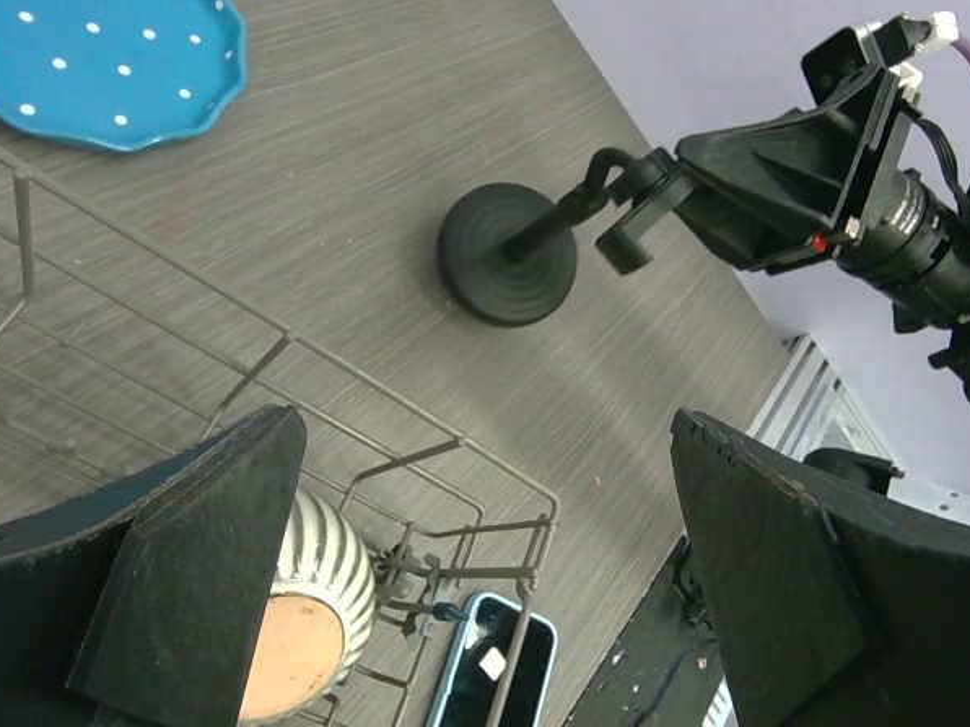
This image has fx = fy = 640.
Operator: Relative to the gripper, how far over to the left or right is the blue dotted plate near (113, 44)?
[A] left: 24.9 cm
[B] right: 24.9 cm
Robot: A
Operator: Which side of the fingers is the phone on, and how far over?
Robot: left: 1.1 cm
Operator: How much more must the gripper move forward for its fingers to be level with the phone?
[A] 1.8 cm
[B] 2.8 cm
[C] 0.7 cm
[D] 1.1 cm
Robot: B
